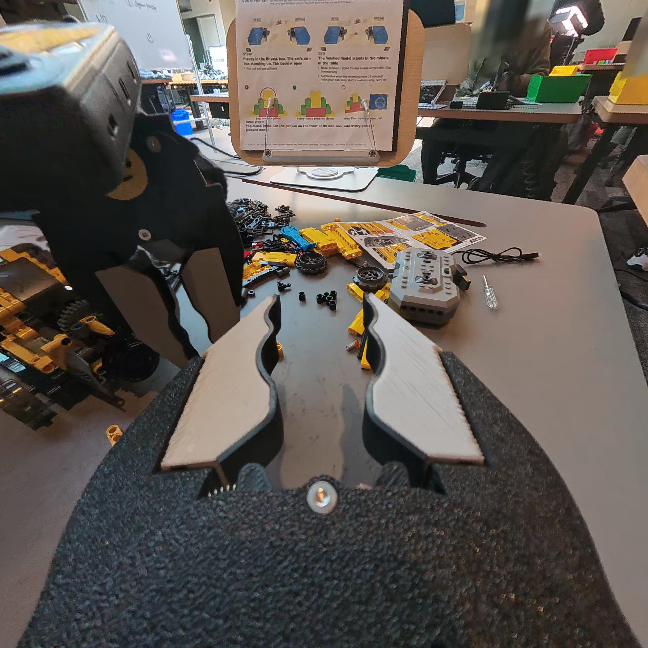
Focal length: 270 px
Of the spot at [450, 116] and the spot at [246, 401], the one sitting further away is the spot at [450, 116].
Of the spot at [290, 121] and the spot at [593, 240], the one sitting further away is the spot at [290, 121].
Of the spot at [411, 321] and the spot at [447, 21], the one sitting further away is the spot at [447, 21].
From the viewpoint of this photo, the spot at [38, 445] is 189 millimetres away.
distance from the spot at [290, 121] to the spot at [411, 321] is roughly 454 millimetres
